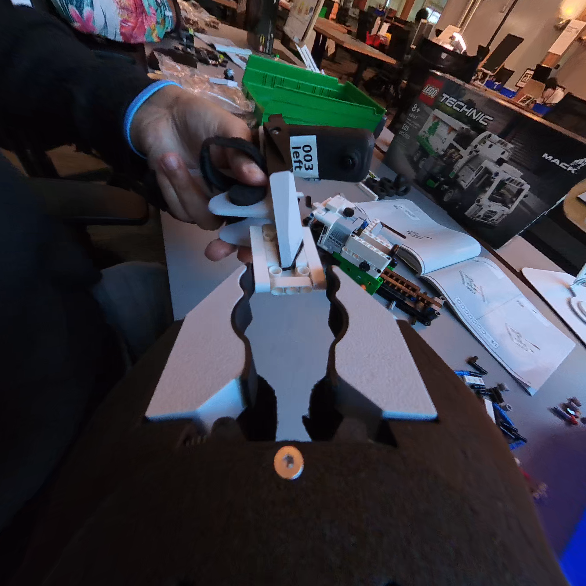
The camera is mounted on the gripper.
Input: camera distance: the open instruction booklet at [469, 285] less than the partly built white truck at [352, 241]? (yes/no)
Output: No
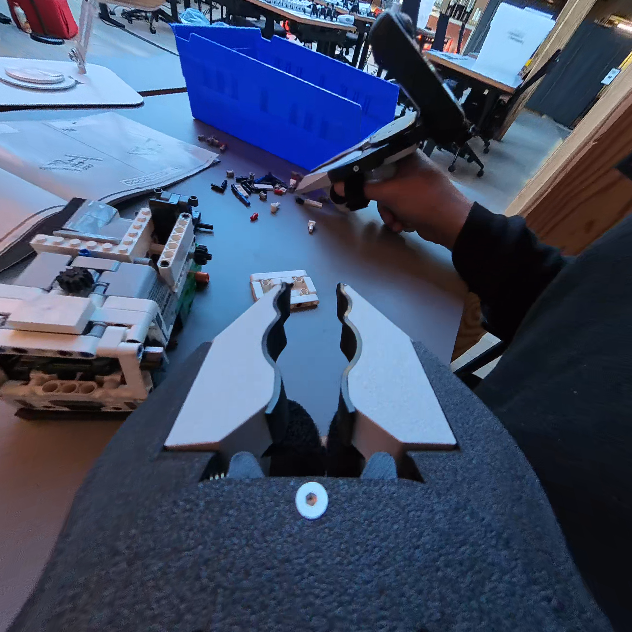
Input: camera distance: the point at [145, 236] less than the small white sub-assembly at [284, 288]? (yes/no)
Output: No
